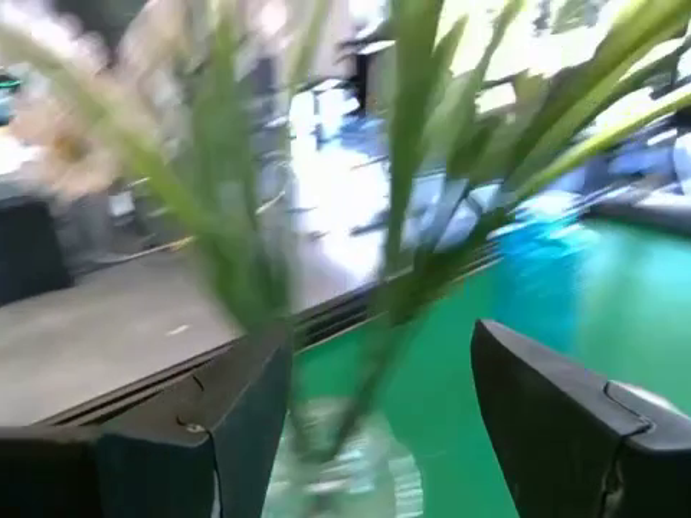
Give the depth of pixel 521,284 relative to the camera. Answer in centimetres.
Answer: 32.8
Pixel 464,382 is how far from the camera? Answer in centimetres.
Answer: 37.6
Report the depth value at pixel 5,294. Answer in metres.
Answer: 2.436
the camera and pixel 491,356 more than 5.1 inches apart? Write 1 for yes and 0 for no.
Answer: 0
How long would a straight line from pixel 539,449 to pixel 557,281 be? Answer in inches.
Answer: 10.5
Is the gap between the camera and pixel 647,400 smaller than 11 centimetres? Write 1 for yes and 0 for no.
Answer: 1
